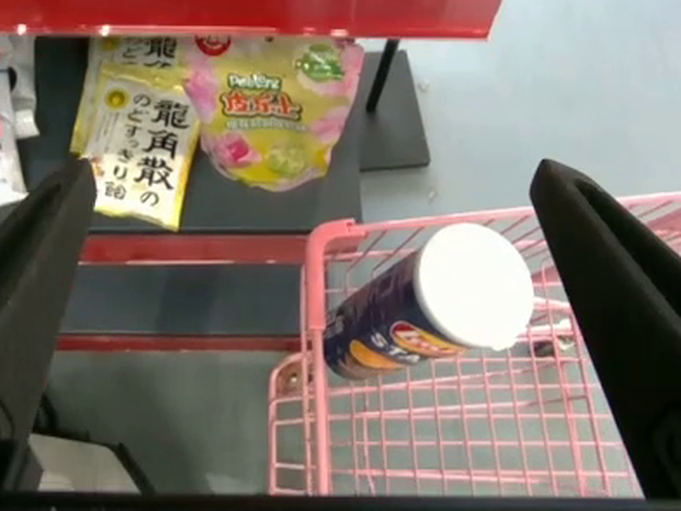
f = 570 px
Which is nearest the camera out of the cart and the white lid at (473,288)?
white lid
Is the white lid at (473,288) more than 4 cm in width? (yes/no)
yes
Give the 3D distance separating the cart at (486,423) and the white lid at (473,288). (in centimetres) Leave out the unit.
84.5
